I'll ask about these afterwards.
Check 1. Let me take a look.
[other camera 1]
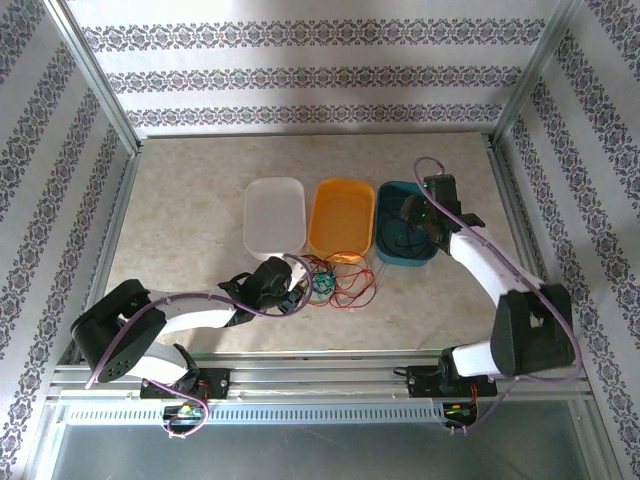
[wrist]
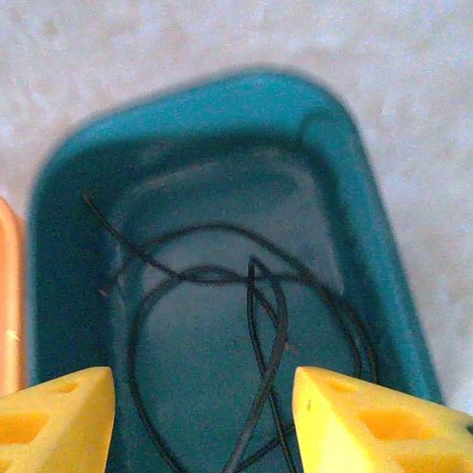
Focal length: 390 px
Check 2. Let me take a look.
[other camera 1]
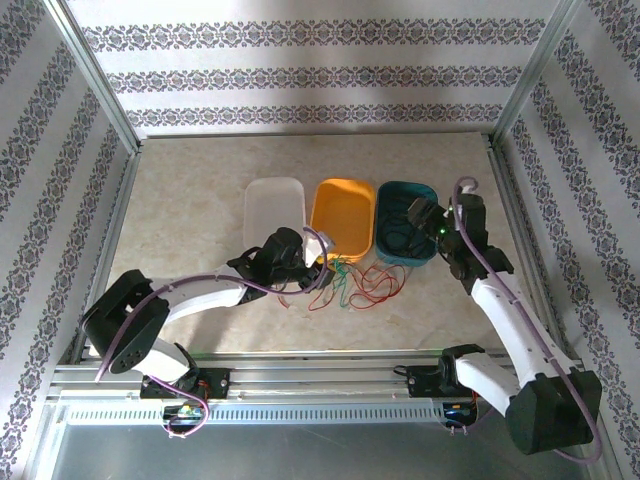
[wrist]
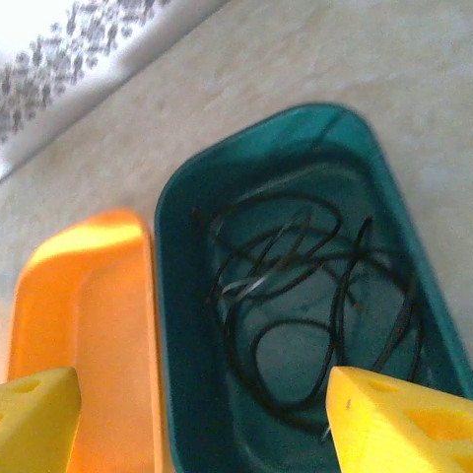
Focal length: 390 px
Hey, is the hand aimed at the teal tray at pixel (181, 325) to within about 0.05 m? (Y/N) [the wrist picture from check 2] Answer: N.
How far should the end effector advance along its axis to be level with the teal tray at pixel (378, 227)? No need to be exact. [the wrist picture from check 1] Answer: 0.07 m.
